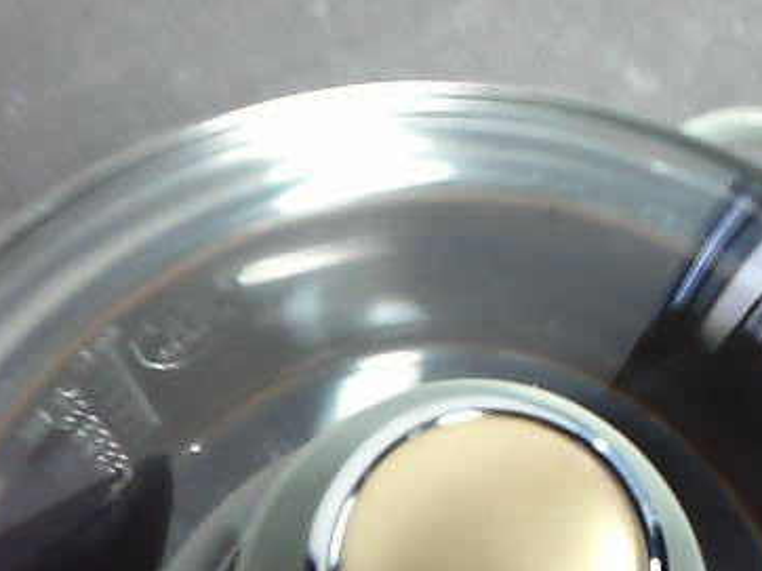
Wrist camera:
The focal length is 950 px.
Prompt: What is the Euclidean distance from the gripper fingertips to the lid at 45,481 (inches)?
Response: About 4 in

